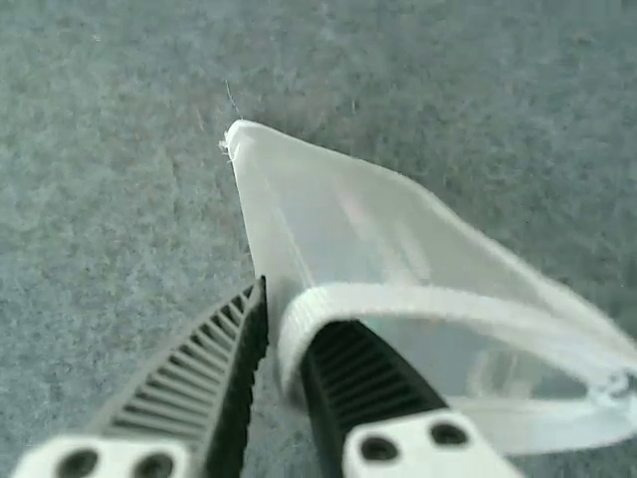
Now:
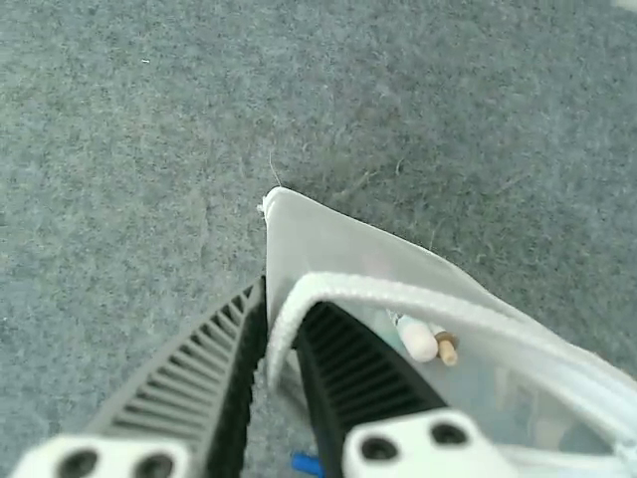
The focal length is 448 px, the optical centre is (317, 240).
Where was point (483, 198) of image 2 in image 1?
[441, 124]
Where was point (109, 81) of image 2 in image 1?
[66, 60]
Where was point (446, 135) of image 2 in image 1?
[395, 69]
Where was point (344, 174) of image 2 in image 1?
[302, 118]
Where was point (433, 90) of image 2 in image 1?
[375, 28]
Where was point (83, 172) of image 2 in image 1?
[51, 147]
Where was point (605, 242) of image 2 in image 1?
[568, 150]
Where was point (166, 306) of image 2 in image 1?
[147, 262]
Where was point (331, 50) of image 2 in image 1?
[274, 6]
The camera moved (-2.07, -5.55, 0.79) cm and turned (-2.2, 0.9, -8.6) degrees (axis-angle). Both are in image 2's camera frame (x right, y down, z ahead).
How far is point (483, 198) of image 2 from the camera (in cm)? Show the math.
In image 1: (441, 124)
Lens distortion: small
Without the rotation = (441, 124) rotated by (2.2, -0.9, 8.6) degrees = (452, 126)
Shift in y = 126 - 198 = -72 px
Pixels from centre = 126 - 240 = -114 px
Depth = (focal length · move down - pixels from centre · move ahead) / shift = (448 · (-5.55) - (-114) · 0.79) / (-72) = (-2486.4 - (-90.06)) / (-72) = -2396.34 / (-72) = 33.3 cm
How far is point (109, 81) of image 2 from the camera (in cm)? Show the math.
In image 1: (66, 60)
Lens distortion: small
Without the rotation = (66, 60) rotated by (2.2, -0.9, 8.6) degrees = (84, 1)
Shift in y = 1 - 81 = -80 px
Pixels from centre = 1 - 240 = -239 px
Depth = (focal length · move down - pixels from centre · move ahead) / shift = (448 · (-5.55) - (-239) · 0.79) / (-80) = (-2486.4 - (-188.81)) / (-80) = -2297.59 / (-80) = 28.7 cm
